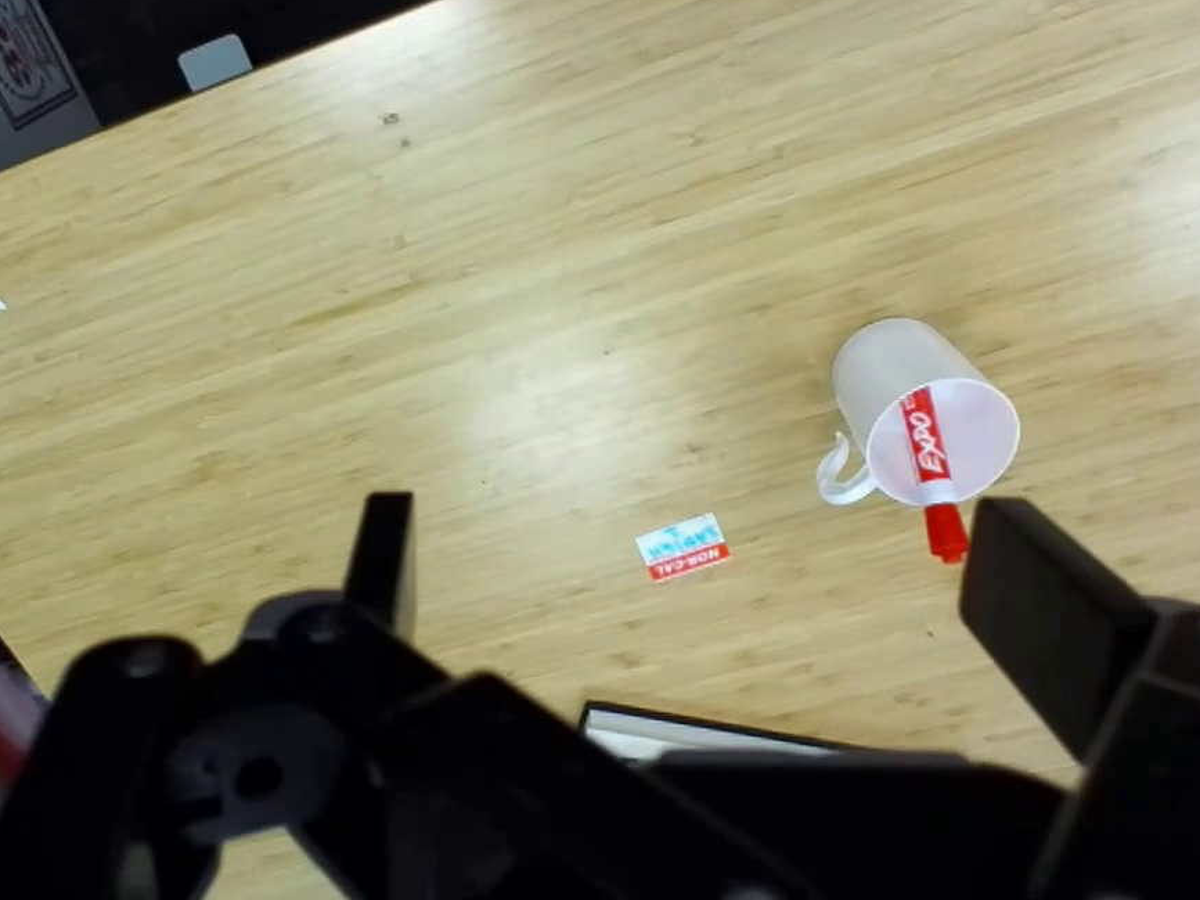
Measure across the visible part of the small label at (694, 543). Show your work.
Real size ≈ 5.2 cm
Edges: (644, 561), (723, 534)
Size in the image = √((723 - 644)² + (561 - 534)²) = 83 px
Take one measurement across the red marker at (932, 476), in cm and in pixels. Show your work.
Real size ≈ 8.8 cm
Edges: (911, 392), (954, 564)
Size in the image = √((954 - 911)² + (564 - 392)²) = 177 px
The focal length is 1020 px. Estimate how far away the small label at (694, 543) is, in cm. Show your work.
Distance from the camera = focal length × real size / size in the image = 1020 × 5.2 / 83 = 63.9 cm
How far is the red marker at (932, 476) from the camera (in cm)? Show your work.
Distance from the camera = focal length × real size / size in the image = 1020 × 8.8 / 177 = 50.7 cm
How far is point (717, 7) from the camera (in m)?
0.489
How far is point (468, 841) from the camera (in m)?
0.094
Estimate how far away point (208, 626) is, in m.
0.689
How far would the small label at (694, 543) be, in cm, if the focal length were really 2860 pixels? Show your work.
Distance from the camera = focal length × real size / size in the image = 2860 × 5.2 / 83 = 179.2 cm
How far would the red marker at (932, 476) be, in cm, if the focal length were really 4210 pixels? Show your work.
Distance from the camera = focal length × real size / size in the image = 4210 × 8.8 / 177 = 209.3 cm
